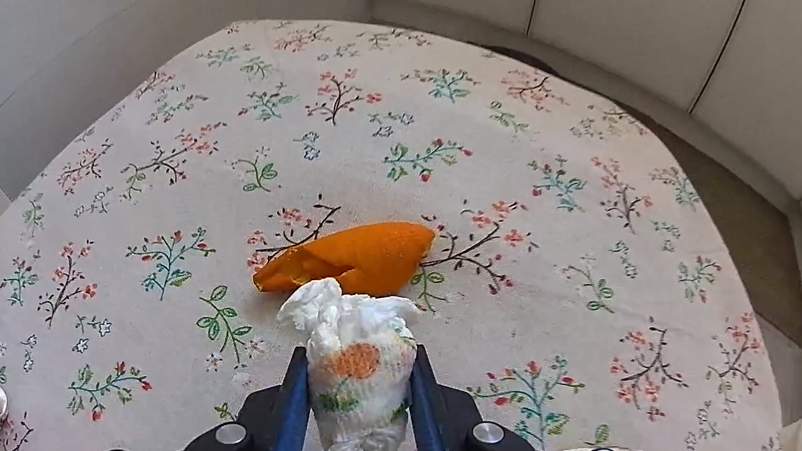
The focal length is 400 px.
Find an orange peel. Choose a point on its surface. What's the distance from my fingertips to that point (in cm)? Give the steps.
Where the fingertips would meet: at (362, 372), depth ≈ 12.9 cm
Orange peel: at (361, 256), depth ≈ 17.8 cm
Forward = object depth − fingertip depth = 17.8 − 12.9 = 4.9 cm
Right of the fingertips ≈ 0.0 cm
Down from the fingertips ≈ -4.0 cm
Distance = √(forward² + right² + down²) = √(4.9² + 0.0² + (-4.0)²) = 6.3 cm
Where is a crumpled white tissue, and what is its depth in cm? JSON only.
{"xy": [361, 352], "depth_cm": 10.1}
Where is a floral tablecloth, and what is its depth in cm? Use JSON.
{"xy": [432, 128], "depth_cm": 23.7}
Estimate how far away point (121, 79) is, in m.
0.417
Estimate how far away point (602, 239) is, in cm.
20.0
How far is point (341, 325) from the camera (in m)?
0.106
